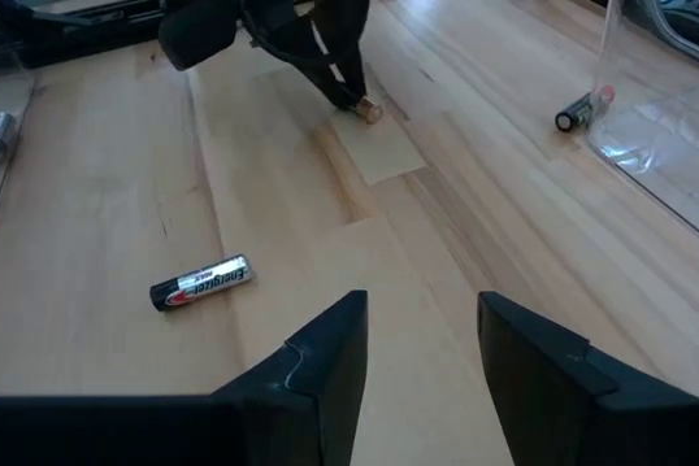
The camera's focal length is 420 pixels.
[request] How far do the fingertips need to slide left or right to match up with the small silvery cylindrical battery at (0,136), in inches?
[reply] left 12 in
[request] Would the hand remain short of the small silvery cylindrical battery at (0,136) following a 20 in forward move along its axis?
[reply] no
